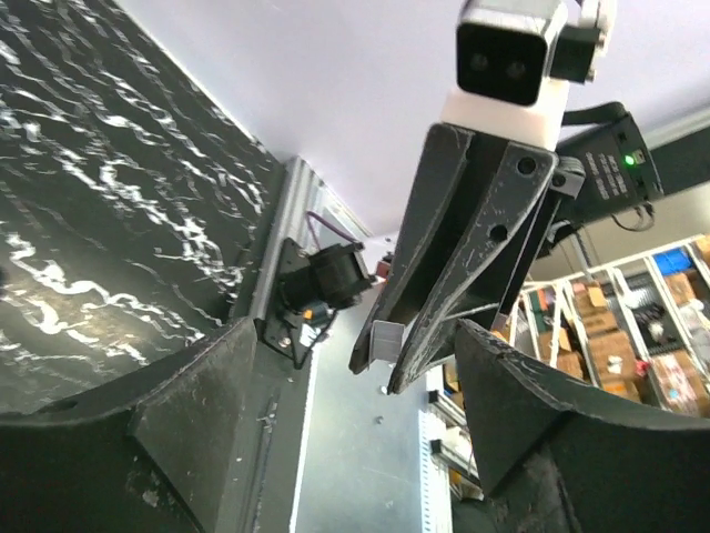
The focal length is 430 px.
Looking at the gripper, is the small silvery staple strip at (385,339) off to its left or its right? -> right
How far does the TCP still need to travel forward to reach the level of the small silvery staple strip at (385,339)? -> 0.011 m
